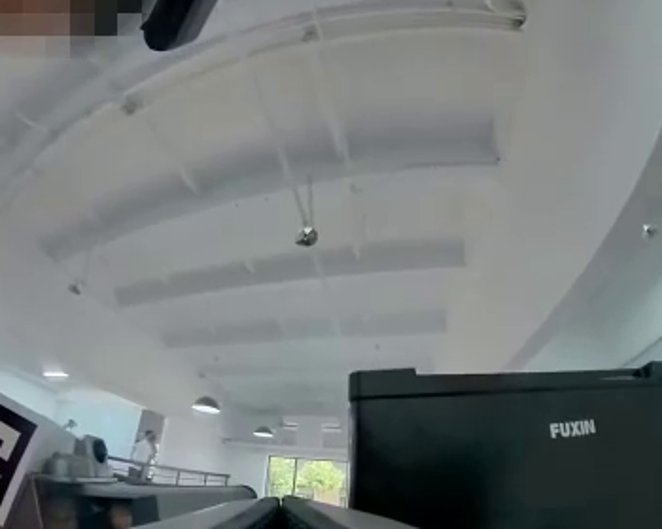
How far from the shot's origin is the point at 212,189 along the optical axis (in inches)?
118.32

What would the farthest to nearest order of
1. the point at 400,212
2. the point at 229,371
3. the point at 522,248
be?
the point at 229,371, the point at 400,212, the point at 522,248

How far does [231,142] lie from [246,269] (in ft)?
6.39

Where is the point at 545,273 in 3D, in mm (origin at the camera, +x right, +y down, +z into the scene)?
(1552, -26, 1920)

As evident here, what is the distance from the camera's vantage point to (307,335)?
4.98 metres

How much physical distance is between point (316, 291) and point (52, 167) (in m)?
3.77

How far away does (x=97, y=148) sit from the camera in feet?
7.80

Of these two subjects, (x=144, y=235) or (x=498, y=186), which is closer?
(x=498, y=186)

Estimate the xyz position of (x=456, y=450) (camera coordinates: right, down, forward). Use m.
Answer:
(0.113, 0.148, 0.201)

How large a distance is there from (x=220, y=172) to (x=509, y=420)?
3139mm

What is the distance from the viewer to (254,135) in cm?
259.8

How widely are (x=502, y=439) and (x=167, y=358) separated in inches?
258.40

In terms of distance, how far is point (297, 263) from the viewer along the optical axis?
401.8 centimetres

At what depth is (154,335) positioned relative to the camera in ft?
16.93

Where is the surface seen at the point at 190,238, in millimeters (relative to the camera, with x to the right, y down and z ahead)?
(-1823, -410, 3574)

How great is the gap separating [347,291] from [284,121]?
2.54 metres

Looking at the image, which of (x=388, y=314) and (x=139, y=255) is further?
(x=388, y=314)

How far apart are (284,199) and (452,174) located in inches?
66.76

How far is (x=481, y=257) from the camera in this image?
3.27 m

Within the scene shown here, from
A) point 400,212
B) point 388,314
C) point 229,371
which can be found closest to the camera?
point 400,212

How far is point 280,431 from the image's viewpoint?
21.190ft

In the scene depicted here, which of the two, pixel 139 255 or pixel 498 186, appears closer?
pixel 498 186

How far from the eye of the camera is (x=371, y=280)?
414.4 centimetres
